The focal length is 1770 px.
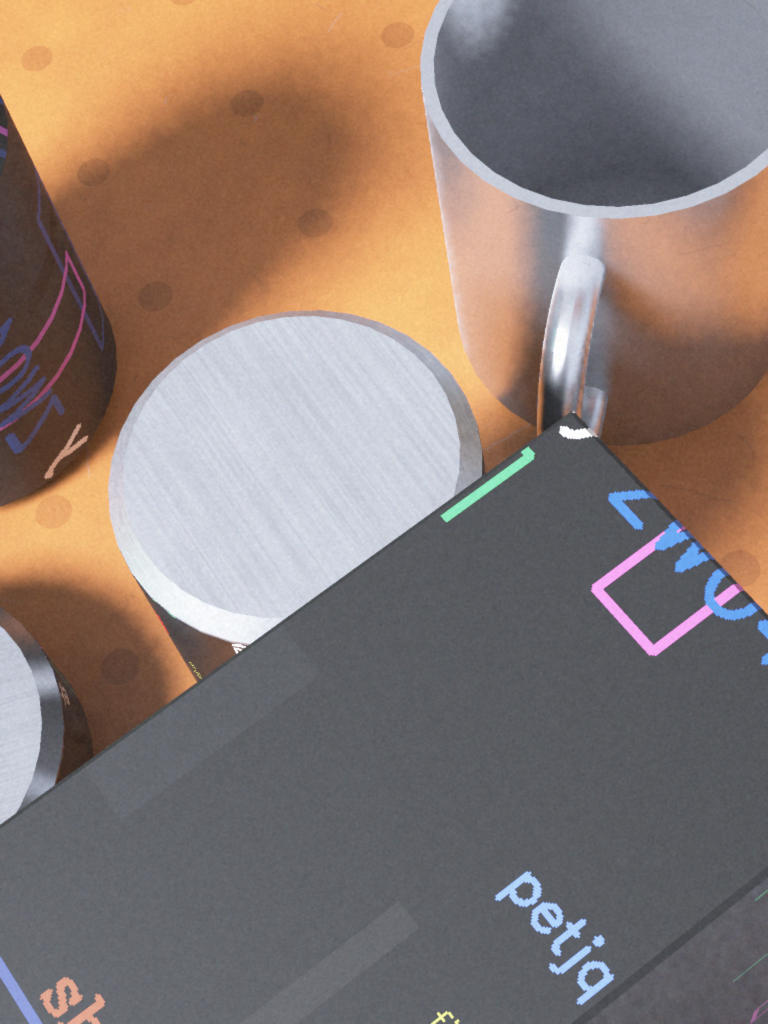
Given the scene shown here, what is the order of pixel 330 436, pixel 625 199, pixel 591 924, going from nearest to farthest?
pixel 591 924 → pixel 330 436 → pixel 625 199

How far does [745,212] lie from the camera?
0.38 metres

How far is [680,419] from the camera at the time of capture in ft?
1.47

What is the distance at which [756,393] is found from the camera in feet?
1.51

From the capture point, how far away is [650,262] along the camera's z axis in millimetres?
383

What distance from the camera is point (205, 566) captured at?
33.3cm

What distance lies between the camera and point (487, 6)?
416 mm

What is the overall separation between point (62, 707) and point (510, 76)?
191 millimetres

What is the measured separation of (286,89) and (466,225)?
14.3cm

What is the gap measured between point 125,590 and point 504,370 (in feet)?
0.37

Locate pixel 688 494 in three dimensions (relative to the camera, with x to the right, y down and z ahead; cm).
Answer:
(7.8, -0.4, 44.9)

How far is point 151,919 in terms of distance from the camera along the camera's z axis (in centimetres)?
19.4

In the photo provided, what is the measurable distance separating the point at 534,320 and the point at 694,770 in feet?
0.77

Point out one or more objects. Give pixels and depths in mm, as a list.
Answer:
- mug [612,144]: 482 mm

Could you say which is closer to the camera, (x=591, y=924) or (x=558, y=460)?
(x=591, y=924)

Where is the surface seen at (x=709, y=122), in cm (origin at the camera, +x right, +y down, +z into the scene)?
(8.5, -10.1, 46.0)

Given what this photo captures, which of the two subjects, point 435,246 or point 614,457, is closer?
point 614,457

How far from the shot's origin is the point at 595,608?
0.20 metres
